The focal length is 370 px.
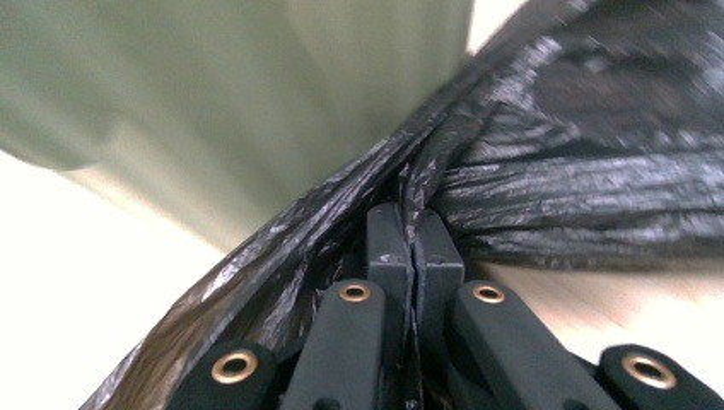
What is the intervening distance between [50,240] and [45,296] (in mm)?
35

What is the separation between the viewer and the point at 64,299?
17.7 cm

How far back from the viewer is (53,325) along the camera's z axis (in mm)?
170

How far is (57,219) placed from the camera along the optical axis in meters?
0.205

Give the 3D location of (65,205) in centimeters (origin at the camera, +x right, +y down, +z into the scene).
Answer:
(-16.9, 0.1, 21.0)

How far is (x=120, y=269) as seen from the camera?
18.3 cm

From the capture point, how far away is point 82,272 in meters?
0.184

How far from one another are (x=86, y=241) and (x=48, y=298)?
3.1cm

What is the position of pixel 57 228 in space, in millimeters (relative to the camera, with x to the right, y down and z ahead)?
(-167, 13, 202)

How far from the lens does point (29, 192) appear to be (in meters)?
0.217

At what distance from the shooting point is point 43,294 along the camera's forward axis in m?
0.180

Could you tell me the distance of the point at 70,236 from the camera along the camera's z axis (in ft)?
0.648

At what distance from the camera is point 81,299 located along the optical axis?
176 millimetres

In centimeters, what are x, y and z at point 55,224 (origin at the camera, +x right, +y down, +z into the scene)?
(-16.9, 1.1, 20.4)
